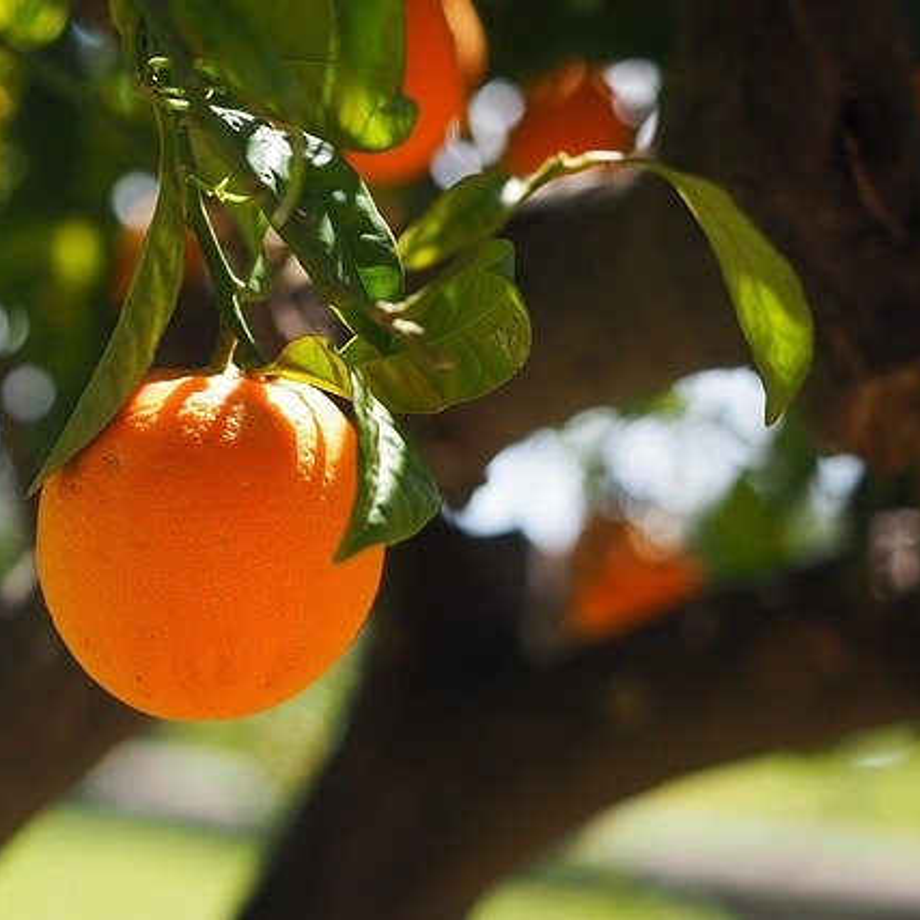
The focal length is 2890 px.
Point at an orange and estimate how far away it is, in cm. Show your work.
Position in the image: (205, 544)
Edges: (141, 707), (274, 380)
Span in pixels = √((274 − 141)² + (707 − 380)²) = 353 px
Physical span ≈ 7.7 cm
Depth = focal length × physical span / span in pixels = 2890 × 7.7 / 353 = 63.0 cm
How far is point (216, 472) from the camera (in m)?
0.625
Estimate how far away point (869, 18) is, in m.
0.785
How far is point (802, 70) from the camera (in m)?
0.788
